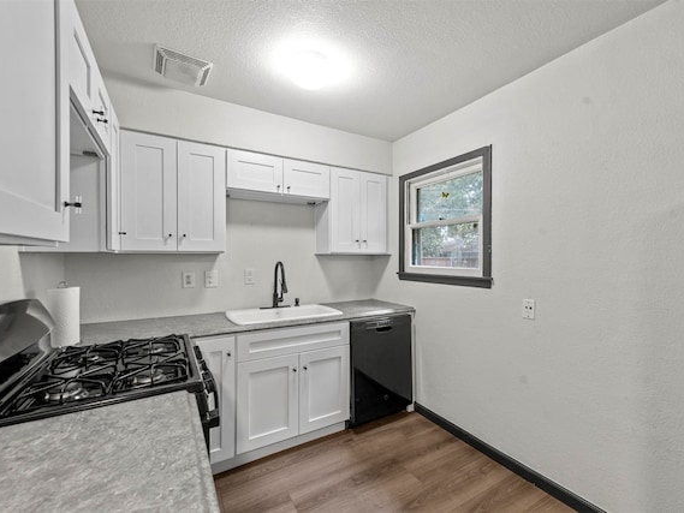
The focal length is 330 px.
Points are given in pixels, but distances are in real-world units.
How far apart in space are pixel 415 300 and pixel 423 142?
1349mm

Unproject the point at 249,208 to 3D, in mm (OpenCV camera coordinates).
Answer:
(-762, -396, 2680)

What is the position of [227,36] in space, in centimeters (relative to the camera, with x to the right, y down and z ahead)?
(-58, -111, 164)

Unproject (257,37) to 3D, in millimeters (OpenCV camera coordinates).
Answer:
(-426, -1106, 1646)

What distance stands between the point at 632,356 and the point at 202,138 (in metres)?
2.73

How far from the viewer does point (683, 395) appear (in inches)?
54.6

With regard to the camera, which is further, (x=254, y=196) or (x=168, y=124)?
(x=254, y=196)

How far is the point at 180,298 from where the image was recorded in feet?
7.85

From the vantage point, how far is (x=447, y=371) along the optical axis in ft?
8.22

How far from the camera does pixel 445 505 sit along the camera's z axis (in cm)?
178

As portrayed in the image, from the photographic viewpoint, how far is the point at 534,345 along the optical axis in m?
1.93

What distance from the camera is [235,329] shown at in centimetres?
202

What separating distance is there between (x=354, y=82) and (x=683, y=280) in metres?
1.95

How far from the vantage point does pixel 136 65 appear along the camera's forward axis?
187cm

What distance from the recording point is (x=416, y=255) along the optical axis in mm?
2932

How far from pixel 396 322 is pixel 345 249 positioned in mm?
752

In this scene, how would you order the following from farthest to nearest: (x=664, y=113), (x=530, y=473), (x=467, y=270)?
(x=467, y=270) → (x=530, y=473) → (x=664, y=113)

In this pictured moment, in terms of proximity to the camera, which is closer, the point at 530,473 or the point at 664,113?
the point at 664,113

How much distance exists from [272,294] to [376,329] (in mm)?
917

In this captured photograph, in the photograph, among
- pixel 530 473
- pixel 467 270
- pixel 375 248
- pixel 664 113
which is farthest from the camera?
pixel 375 248

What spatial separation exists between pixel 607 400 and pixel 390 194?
2.17m

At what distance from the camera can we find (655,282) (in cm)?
147

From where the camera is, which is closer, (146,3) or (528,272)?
(146,3)
